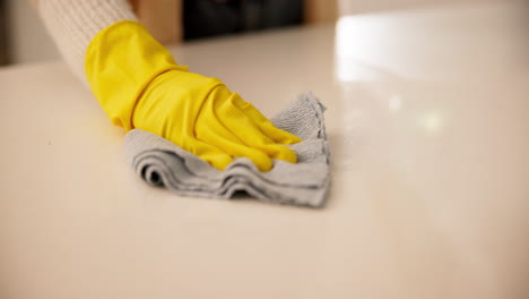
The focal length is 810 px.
Give an estimate of the distance between the gray cleaning cloth at pixel (242, 170) and the yellow rubber glove at pixel (179, 102). A rough figure will do.
They're about 5 inches apart.
Could you check if the gray cleaning cloth at pixel (242, 170) is closer to the camera than 60 inches?
Yes
Report the depth value at the yellow rubber glove at pixel (179, 102). A rough figure will do.
Around 35 inches.
Has the point at (470, 156) got more than 50 inches of space between it and the camera?
No
What distance is the point at (154, 61) from the camera at? A rough figure will do.
Somewhere near 38 inches.
Checking: how far is the point at (60, 11) from the point at (113, 139)? A rough figure will do.
It comes to 8 inches.
